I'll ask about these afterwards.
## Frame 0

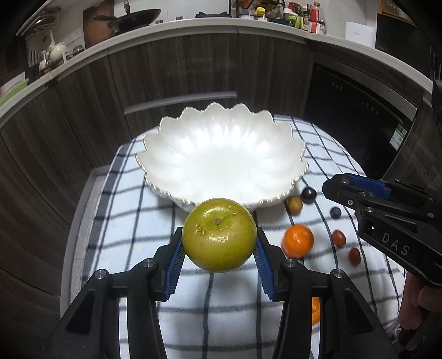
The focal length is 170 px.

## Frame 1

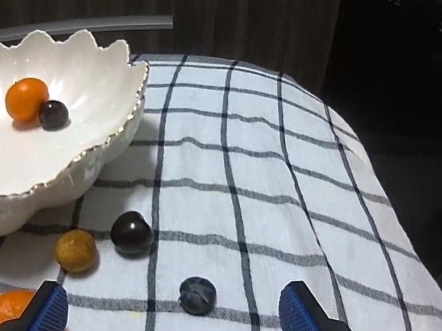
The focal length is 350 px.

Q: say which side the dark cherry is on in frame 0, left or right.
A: right
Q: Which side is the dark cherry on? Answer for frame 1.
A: left
